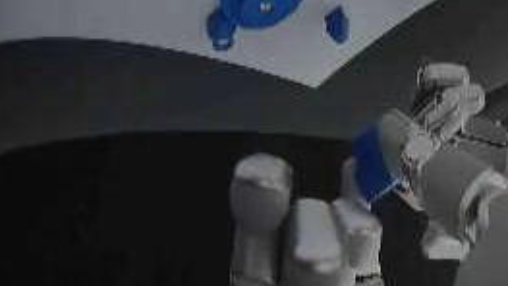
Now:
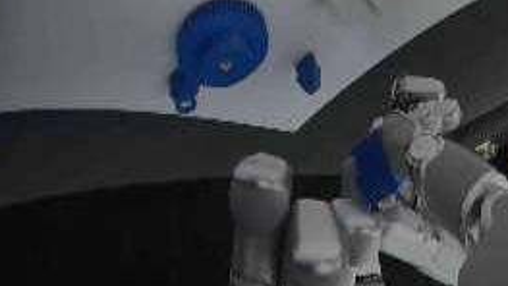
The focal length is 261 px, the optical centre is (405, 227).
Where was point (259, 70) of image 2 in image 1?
[294, 15]
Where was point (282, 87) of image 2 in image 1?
[313, 36]
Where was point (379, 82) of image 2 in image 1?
[401, 42]
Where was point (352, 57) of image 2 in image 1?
[378, 13]
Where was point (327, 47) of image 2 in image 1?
[357, 0]
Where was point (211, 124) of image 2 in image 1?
[240, 70]
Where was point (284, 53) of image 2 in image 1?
[318, 2]
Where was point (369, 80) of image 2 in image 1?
[392, 39]
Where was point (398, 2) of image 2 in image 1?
out of view
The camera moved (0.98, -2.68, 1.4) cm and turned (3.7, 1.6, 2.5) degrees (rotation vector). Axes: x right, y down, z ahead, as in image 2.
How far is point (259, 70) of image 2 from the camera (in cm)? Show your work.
In image 1: (294, 15)
Lens distortion: too large to triangulate
Depth ≈ 17.8 cm
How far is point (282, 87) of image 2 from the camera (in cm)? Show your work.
In image 1: (313, 36)
Lens distortion: too large to triangulate
Depth ≈ 21.5 cm
